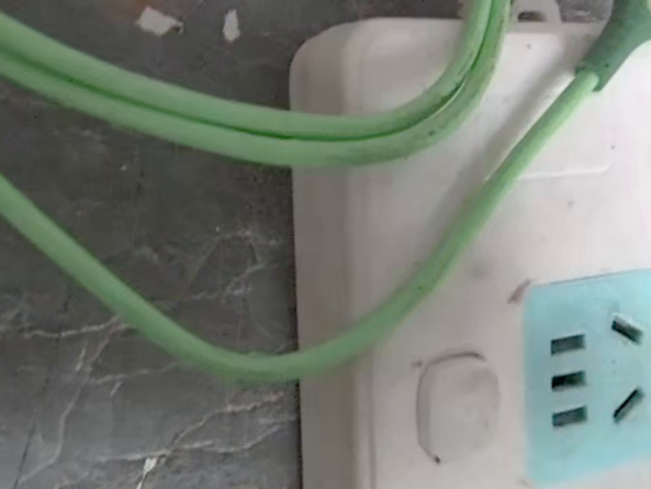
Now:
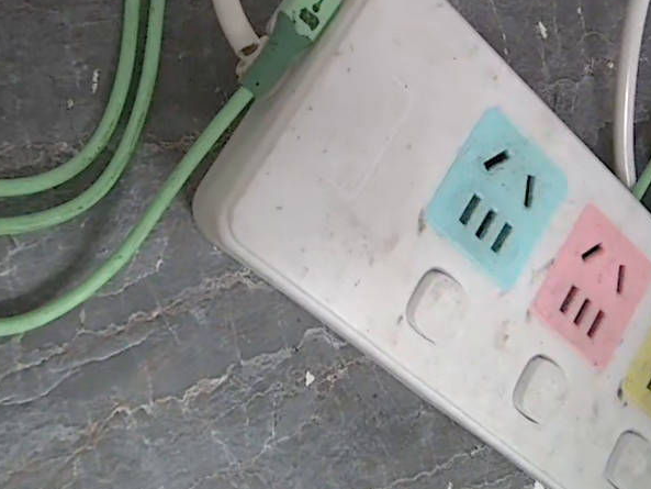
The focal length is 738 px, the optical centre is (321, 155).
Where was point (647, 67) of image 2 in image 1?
out of view
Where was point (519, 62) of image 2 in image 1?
out of view
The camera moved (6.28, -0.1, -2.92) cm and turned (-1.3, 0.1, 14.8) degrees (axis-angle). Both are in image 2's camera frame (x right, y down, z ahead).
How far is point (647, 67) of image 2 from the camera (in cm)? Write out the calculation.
Match in image 1: out of view, so can't triangulate
Depth ≈ 29.1 cm
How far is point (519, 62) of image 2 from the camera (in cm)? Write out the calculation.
Match in image 1: out of view, so can't triangulate
Depth ≈ 25.6 cm
